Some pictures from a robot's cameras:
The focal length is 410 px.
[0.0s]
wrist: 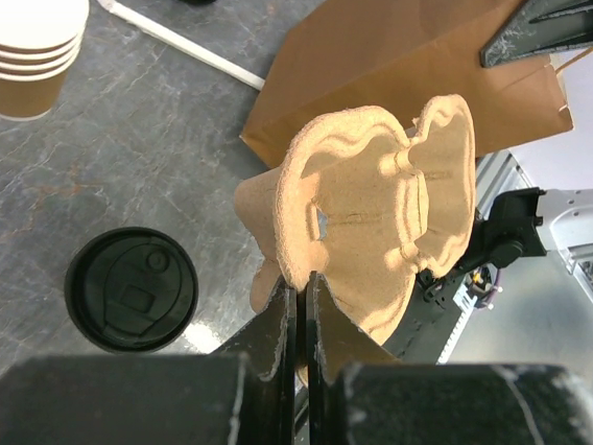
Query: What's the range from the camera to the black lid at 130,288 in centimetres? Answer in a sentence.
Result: The distance from the camera to the black lid at 130,288 is 27.5 centimetres.
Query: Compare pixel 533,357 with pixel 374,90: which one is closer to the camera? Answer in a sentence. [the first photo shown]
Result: Of pixel 374,90 and pixel 533,357, the one nearer the lens is pixel 374,90.
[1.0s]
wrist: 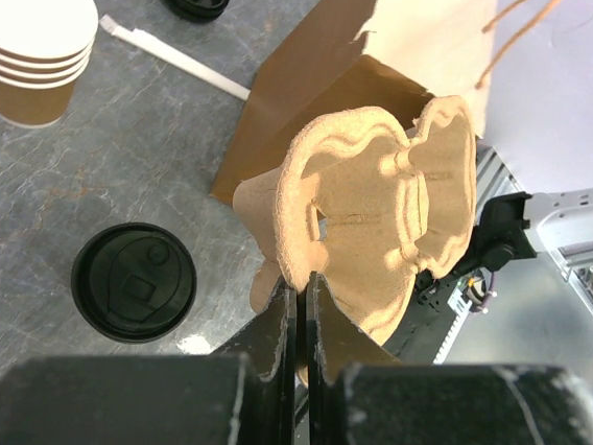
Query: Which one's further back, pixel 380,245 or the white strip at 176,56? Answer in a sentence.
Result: Of the pair pixel 380,245 and the white strip at 176,56, the one farther out is the white strip at 176,56.
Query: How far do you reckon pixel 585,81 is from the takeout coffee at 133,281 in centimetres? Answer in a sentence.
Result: The distance from pixel 585,81 to the takeout coffee at 133,281 is 75.4 centimetres.
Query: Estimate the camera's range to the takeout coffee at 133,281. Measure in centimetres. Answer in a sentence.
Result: The depth at the takeout coffee at 133,281 is 29.2 centimetres.
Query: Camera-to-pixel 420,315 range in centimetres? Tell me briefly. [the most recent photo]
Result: Pixel 420,315 sits 56.9 centimetres from the camera.
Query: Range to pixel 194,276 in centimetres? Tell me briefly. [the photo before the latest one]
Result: The distance from the camera to pixel 194,276 is 30.9 centimetres.
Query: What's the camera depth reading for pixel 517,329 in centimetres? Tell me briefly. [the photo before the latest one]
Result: The camera sees pixel 517,329 at a depth of 66.3 centimetres.
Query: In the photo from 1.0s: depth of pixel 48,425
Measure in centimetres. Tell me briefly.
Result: Along the camera's viewing axis, pixel 48,425 is 3.1 centimetres out.
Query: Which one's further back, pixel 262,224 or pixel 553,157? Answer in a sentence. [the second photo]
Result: Of pixel 262,224 and pixel 553,157, the one sitting further away is pixel 553,157.
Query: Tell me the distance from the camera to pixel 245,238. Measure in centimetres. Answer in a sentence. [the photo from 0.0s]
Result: Seen from the camera, pixel 245,238 lies at a depth of 44.8 centimetres.
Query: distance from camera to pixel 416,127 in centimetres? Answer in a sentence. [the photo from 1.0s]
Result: The estimated depth of pixel 416,127 from the camera is 20.2 centimetres.
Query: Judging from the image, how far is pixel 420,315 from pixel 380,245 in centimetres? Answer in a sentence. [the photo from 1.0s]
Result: The real-world distance between pixel 420,315 and pixel 380,245 is approximately 41.5 centimetres.
